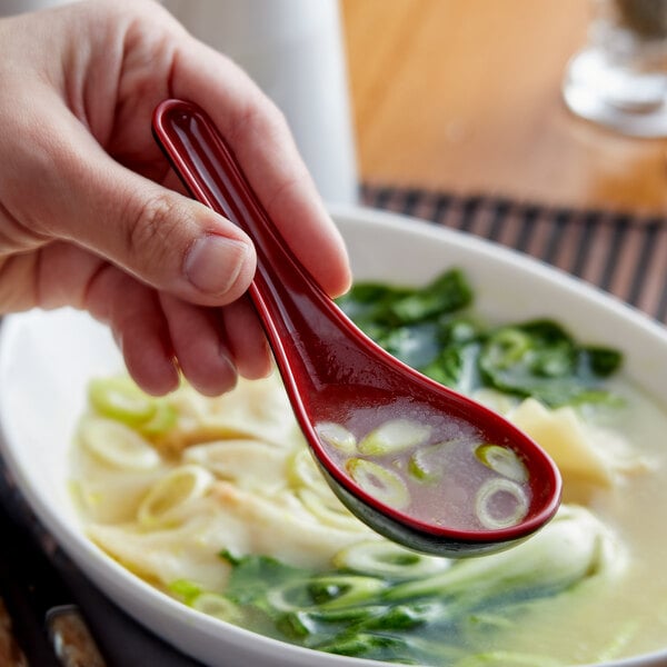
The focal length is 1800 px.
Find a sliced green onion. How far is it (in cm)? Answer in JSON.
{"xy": [388, 560], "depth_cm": 46.4}
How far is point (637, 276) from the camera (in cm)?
61.3
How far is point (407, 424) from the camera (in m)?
0.430
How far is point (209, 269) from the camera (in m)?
0.420
